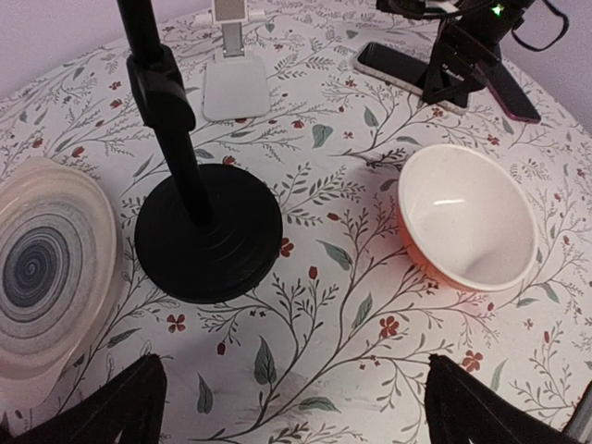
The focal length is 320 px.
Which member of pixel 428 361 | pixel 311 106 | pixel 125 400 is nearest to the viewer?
pixel 125 400

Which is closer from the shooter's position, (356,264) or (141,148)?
(356,264)

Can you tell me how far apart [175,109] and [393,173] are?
21.8cm

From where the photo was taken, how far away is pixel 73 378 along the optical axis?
168 mm

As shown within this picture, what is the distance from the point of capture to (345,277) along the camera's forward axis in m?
0.22

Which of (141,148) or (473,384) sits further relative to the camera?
(141,148)

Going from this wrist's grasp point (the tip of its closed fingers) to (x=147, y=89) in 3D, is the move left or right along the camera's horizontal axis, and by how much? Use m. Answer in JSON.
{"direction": "left", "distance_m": 0.047}

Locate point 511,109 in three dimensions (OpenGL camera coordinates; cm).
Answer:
(29.2, 14.5, -33.7)

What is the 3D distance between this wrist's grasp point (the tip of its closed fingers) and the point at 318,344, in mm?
110

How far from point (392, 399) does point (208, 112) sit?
29.1cm

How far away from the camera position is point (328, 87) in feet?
1.08

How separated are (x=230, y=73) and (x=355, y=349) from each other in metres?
0.30

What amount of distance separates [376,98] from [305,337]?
0.26 m

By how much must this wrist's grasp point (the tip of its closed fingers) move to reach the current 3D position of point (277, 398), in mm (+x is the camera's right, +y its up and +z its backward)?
(-11, -63, -84)

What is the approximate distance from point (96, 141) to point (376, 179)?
27.8 centimetres

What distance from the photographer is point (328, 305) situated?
21.1 cm

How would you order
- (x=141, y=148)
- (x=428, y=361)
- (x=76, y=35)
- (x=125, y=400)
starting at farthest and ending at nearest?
(x=76, y=35), (x=141, y=148), (x=428, y=361), (x=125, y=400)

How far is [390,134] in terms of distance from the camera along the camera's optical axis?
297 mm

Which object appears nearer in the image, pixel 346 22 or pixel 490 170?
pixel 490 170

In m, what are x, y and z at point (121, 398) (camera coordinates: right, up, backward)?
(-0.046, -0.048, -0.066)

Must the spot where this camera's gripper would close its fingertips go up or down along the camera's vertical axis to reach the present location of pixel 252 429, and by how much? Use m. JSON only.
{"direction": "down", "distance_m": 0.081}

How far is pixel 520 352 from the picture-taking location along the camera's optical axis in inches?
7.62

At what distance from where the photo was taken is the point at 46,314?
0.18 metres

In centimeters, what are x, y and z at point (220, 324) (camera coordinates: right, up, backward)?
(-4.9, -7.1, -20.0)

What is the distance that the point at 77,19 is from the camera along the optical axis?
0.33 metres

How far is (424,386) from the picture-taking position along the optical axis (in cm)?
18.4

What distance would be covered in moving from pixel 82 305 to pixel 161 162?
0.463 ft
